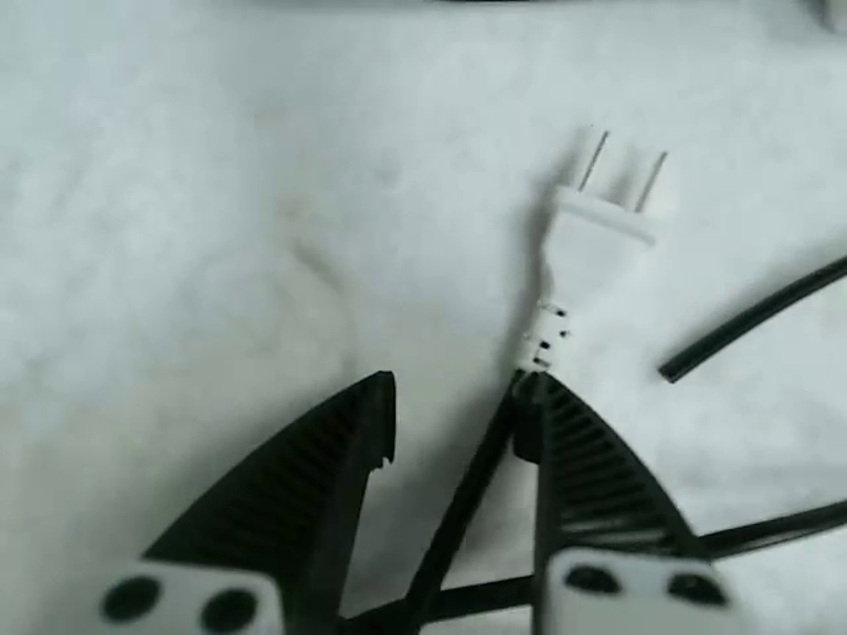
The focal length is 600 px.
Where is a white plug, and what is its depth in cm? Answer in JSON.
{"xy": [601, 228], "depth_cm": 13.4}
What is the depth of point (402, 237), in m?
0.140
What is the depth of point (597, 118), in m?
0.138
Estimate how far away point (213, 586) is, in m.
0.074
